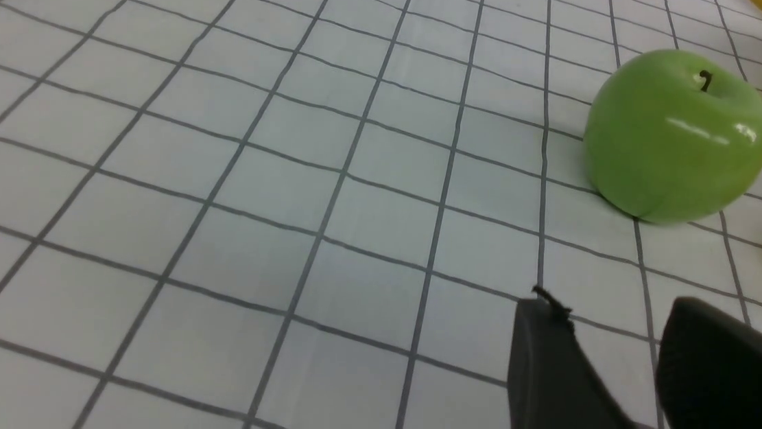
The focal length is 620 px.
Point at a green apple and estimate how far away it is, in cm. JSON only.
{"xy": [677, 129], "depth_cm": 26.6}
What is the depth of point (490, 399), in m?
0.225
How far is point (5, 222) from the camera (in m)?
0.233
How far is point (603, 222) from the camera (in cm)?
30.1
